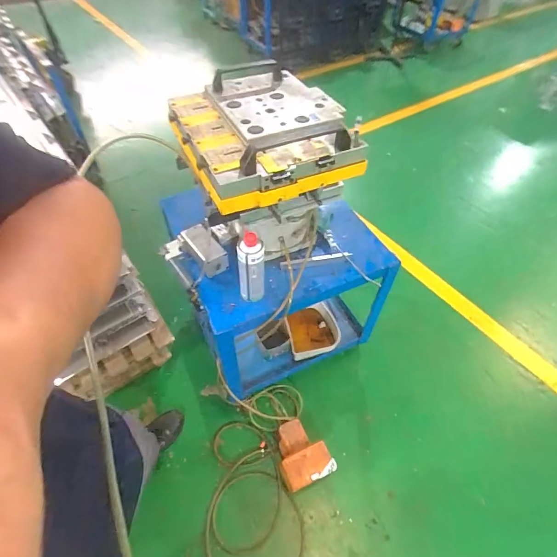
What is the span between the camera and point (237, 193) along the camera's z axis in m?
0.714

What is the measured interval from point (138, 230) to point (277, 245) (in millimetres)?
936

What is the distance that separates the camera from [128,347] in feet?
4.491

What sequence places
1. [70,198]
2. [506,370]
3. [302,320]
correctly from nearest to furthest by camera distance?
[70,198], [302,320], [506,370]

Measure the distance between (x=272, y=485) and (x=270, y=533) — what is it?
0.455 ft

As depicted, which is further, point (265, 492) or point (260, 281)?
point (265, 492)

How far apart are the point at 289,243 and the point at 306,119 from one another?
0.360m

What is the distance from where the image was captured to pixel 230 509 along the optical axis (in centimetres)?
122.7

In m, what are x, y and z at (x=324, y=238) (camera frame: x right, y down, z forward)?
(0.144, -0.126, 1.102)

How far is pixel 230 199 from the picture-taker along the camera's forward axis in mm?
727

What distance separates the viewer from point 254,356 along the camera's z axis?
53.54 inches

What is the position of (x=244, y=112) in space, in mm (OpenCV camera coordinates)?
(-83, -404, 854)

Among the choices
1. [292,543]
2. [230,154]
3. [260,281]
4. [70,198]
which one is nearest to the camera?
[70,198]

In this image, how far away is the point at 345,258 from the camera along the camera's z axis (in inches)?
41.21

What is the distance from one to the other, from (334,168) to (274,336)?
0.738m

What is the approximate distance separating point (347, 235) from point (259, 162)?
0.469 m

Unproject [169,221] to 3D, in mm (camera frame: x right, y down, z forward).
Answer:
(-400, -209, 1291)

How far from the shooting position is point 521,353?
164.4 centimetres

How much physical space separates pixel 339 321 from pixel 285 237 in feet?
2.196

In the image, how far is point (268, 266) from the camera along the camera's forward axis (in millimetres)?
1030

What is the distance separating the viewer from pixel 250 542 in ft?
3.824

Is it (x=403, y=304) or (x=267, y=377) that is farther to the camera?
(x=403, y=304)

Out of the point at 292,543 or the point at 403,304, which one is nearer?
the point at 292,543
